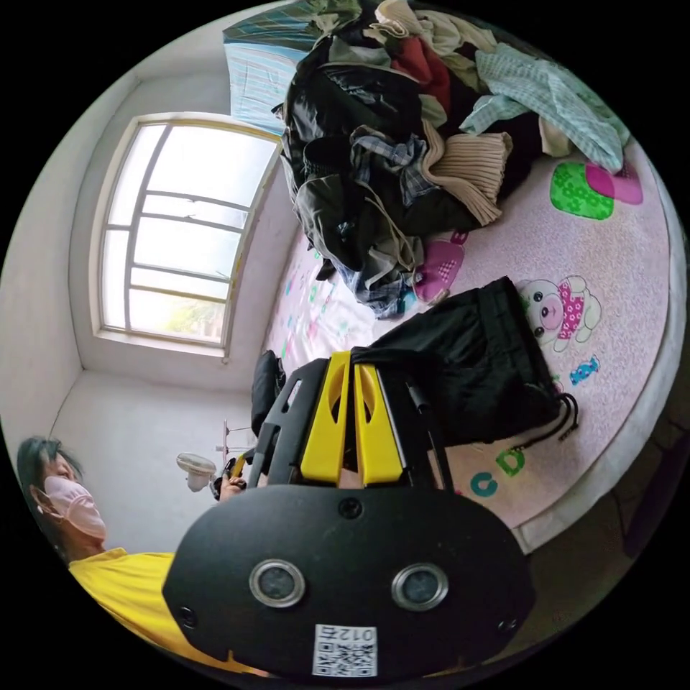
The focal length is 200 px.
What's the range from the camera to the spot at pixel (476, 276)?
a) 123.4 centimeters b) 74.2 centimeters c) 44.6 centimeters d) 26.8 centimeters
d) 26.8 centimeters
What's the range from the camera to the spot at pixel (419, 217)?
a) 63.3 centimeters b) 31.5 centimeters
b) 31.5 centimeters
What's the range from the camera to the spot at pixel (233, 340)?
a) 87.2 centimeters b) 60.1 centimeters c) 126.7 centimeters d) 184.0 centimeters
d) 184.0 centimeters
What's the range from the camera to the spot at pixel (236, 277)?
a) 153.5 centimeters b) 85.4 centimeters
a) 153.5 centimeters
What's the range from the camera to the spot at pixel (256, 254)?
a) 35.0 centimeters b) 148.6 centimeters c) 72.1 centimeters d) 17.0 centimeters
b) 148.6 centimeters
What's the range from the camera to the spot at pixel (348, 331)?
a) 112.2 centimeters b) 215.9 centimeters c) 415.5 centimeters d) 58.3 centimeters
d) 58.3 centimeters
